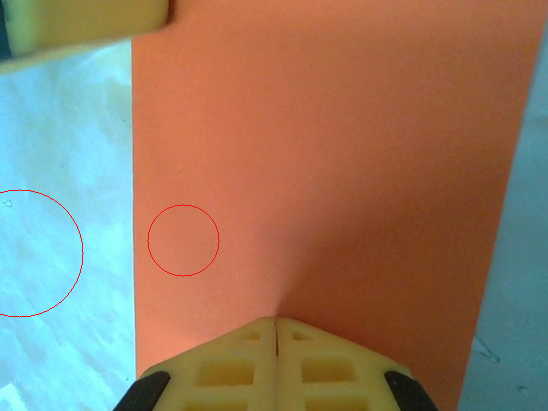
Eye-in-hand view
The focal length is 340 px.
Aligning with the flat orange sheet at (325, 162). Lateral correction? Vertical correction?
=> Right: 1.1 cm, then up: 4.8 cm
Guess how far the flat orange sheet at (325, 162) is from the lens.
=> 7.8 cm
